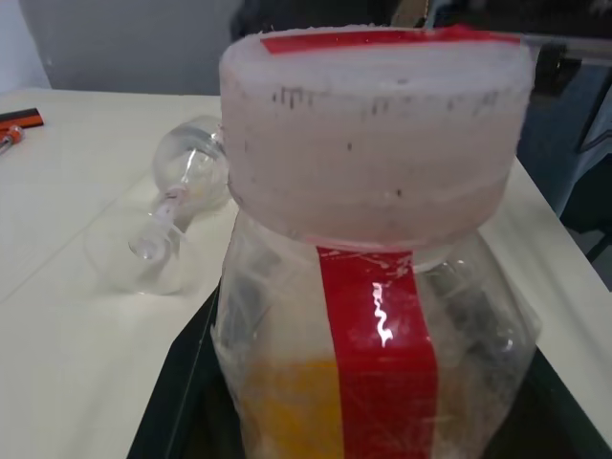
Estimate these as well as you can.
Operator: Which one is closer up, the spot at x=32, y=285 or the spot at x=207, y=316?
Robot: The spot at x=207, y=316.
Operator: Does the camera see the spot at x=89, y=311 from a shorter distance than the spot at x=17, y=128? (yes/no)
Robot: Yes.
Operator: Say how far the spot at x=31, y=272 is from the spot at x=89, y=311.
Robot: 7.4 cm.
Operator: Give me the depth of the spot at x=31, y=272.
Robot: 27.9 cm.
